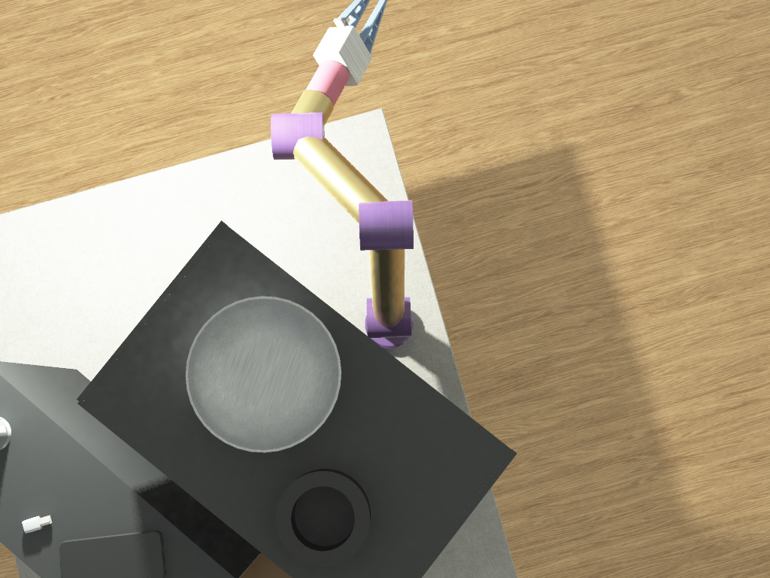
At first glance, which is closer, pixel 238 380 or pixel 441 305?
pixel 238 380

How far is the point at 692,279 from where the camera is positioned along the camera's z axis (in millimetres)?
2895

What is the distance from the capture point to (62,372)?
6.450ft

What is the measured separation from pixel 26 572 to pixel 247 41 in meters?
1.518

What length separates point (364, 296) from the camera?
2.113 meters

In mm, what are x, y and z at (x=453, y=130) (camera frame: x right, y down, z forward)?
(182, -418, 2938)

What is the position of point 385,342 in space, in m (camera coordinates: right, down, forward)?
(0.001, 0.098, 2.069)

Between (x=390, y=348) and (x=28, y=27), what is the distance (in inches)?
60.87

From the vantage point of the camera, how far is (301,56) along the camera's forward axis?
2961mm

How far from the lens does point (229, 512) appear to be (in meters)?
1.374

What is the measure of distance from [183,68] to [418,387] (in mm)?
1818

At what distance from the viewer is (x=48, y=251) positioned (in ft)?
6.972

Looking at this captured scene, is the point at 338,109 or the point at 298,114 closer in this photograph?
the point at 298,114

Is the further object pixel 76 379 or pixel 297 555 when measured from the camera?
pixel 76 379

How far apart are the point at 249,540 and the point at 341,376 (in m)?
0.231

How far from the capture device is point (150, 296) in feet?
6.940

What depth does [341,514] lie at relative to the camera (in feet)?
4.505
